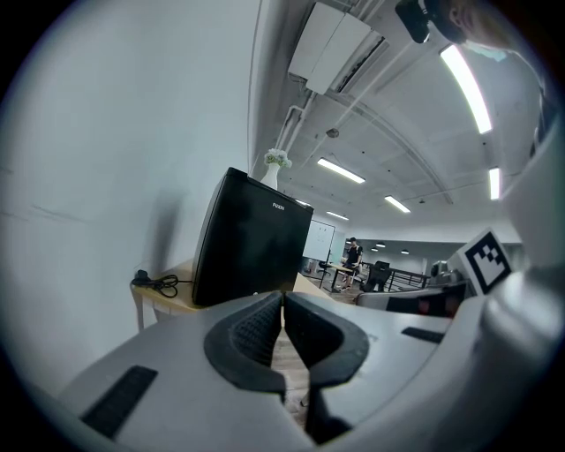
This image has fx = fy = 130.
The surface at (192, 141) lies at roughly 1.6 feet from the camera.
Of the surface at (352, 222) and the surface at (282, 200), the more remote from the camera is the surface at (352, 222).
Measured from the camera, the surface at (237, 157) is 4.6 feet away.
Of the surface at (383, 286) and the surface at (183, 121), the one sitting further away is the surface at (383, 286).
